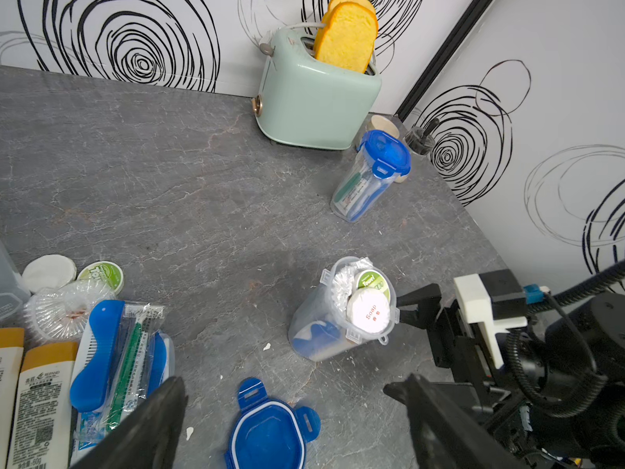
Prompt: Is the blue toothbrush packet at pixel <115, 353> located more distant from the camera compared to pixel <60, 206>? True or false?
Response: false

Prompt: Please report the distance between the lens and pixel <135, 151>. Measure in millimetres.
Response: 408 millimetres

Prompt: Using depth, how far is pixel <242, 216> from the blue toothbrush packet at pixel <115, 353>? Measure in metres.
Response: 0.241 metres

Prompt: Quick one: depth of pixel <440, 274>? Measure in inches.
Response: 21.8 inches

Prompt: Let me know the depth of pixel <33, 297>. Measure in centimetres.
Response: 24.4 centimetres

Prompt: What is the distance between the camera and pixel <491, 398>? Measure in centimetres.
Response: 25.1 centimetres

